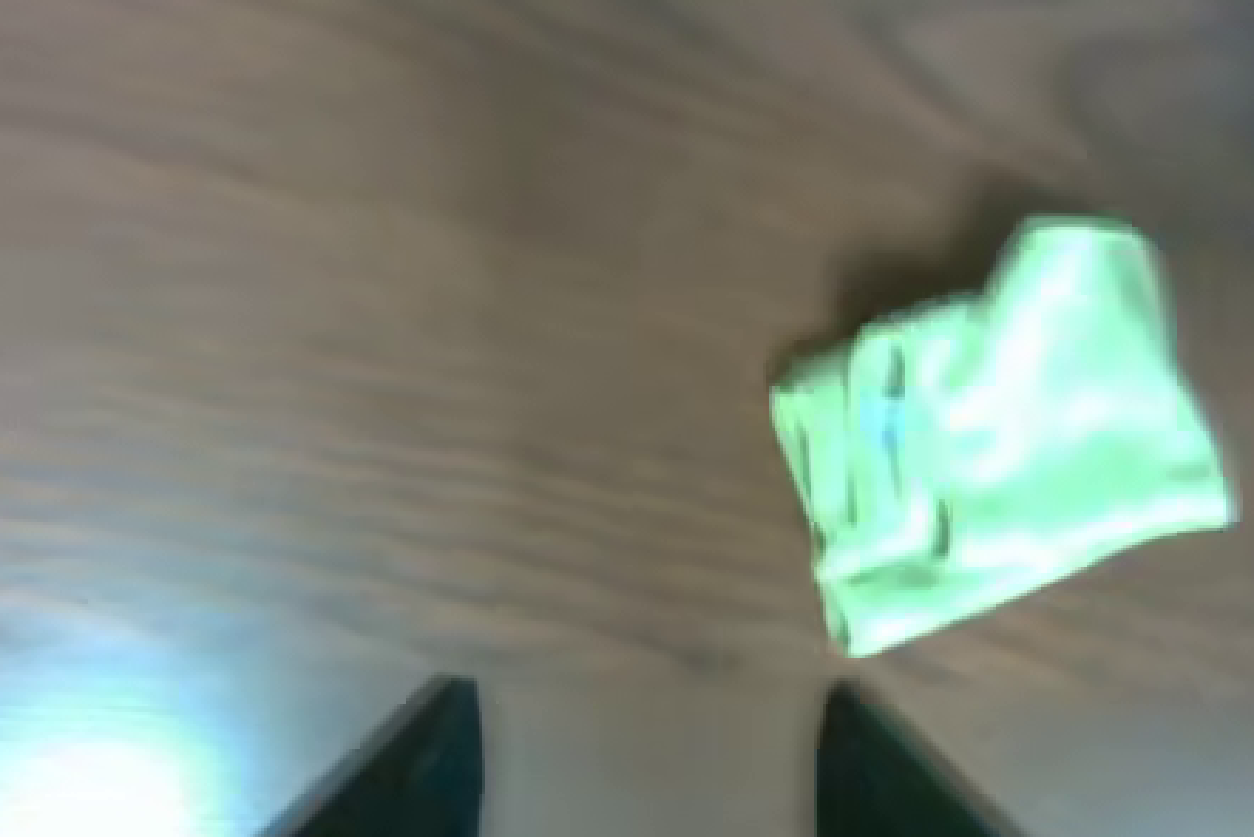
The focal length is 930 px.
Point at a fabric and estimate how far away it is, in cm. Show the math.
Location: (1002, 452)
Endpoints: (801, 492), (1169, 358)
Apparent span = sqrt((1169 - 801)**2 + (492 - 358)**2) = 392 px
Physical span ~ 14.0 cm
Distance from the camera = focal length * physical span / apparent span = 930 * 14.0 / 392 = 33.2 cm
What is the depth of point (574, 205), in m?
0.31
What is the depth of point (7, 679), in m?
0.26
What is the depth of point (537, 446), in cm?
31.0
